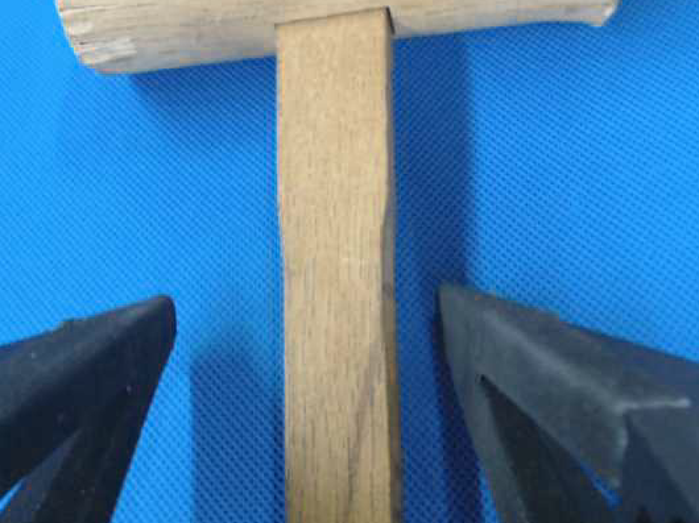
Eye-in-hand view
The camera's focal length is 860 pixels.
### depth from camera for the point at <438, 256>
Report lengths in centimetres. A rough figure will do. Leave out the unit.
15

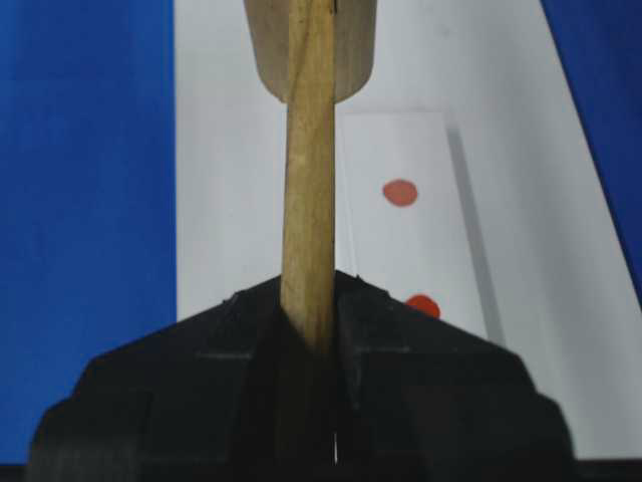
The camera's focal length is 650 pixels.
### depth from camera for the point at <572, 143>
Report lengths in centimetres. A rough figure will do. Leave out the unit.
36

